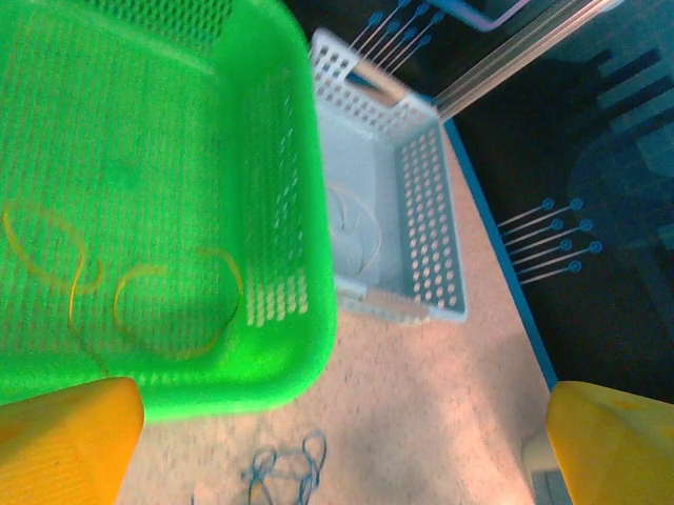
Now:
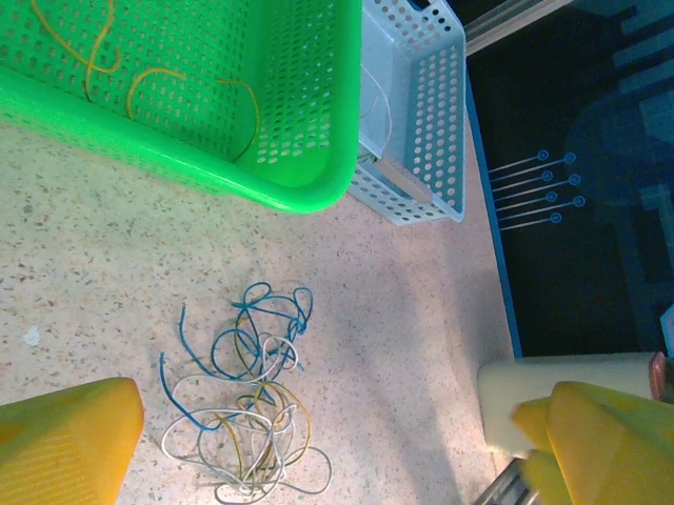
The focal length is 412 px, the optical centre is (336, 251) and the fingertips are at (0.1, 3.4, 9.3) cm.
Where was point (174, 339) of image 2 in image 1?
out of view
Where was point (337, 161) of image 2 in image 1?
[318, 329]
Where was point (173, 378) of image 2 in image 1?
out of view
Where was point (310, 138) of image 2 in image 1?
[290, 301]
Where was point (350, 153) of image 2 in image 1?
[329, 317]
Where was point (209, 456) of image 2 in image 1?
out of view
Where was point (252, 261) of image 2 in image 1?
[257, 420]
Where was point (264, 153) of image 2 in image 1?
[252, 315]
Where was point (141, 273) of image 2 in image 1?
[147, 473]
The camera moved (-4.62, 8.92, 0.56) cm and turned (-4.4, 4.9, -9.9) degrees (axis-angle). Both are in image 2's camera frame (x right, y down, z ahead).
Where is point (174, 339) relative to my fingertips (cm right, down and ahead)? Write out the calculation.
Same point in image 1: out of view, so can't triangulate
Depth by eye ≈ 27.2 cm
Right of the camera = (x - centre x) * depth / focal length = (174 - 336) * 27.2 / 412 = -10.7 cm
Down from the camera = (y - centre y) * depth / focal length = (339 - 251) * 27.2 / 412 = 5.8 cm
From the fingertips = (right, down, depth) - fingertips = (-10.7, 5.8, 27.2) - (0.1, 3.4, 9.3) = (-10.8, 2.4, 17.9) cm
Would the fingertips close on that exact spot? no
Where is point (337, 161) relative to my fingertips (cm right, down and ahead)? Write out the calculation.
Same point in image 1: (318, 329)
Lens distortion: small
With the camera's turn undone = (318, 329) rotated by (4.4, -4.9, 9.9) degrees = (273, 290)
Disparity in y = 290 - 161 = 129 px
Pixels from centre = 290 - 251 = 39 px
Depth = (focal length * move down - pixels from centre * move ahead) / disparity = (412 * 8.92 - 39 * 0.56) / 129 = (3675.04 - 21.84) / 129 = 3653.2 / 129 = 28.3 cm
Right of the camera = (x - centre x) * depth / focal length = (337 - 336) * 28.3 / 412 = 0.1 cm
Down from the camera = (y - centre y) * depth / focal length = (161 - 251) * 28.3 / 412 = -6.2 cm
From the fingertips = (right, down, depth) - fingertips = (0.1, -6.2, 28.3) - (0.1, 3.4, 9.3) = (0.0, -9.6, 19.0) cm
Would the fingertips close on that exact spot? no
